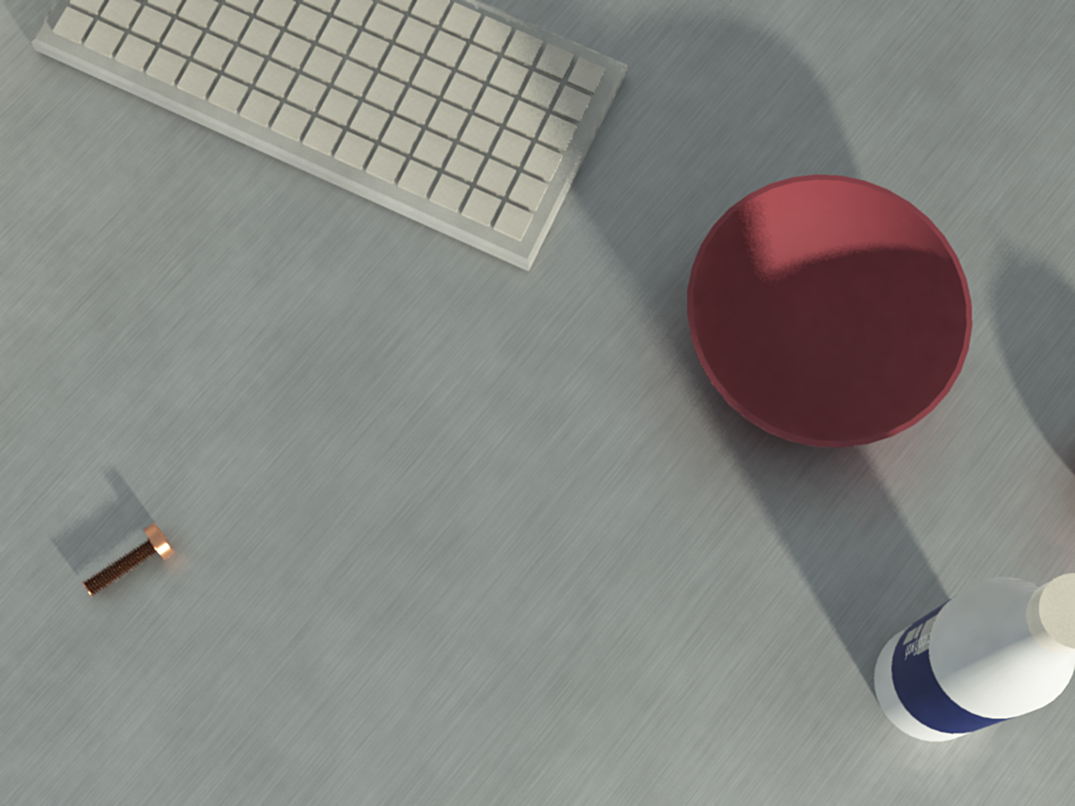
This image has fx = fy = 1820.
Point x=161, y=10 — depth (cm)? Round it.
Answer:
100
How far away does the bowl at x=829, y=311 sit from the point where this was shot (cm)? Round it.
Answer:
98
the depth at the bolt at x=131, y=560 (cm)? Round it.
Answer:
92
